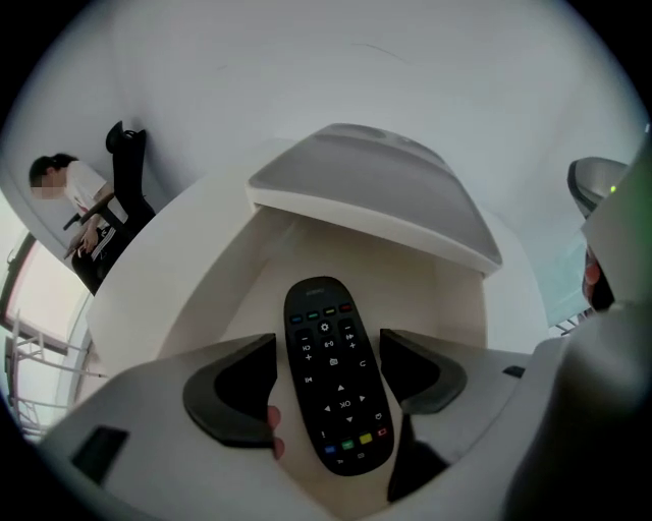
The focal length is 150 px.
camera to point [347, 134] distance pls Answer: 16.3 centimeters
If I'm looking through this camera, how far away is point [272, 125]? Answer: 35.5 centimeters
From where this photo was taken, how far away is point [256, 196]? Answer: 9.0 centimeters
which of point [338, 211] and point [255, 127] does the camera see from farther away Answer: point [255, 127]
How far is point [379, 190] from me, looking through this camera? Answer: 8.9 centimeters
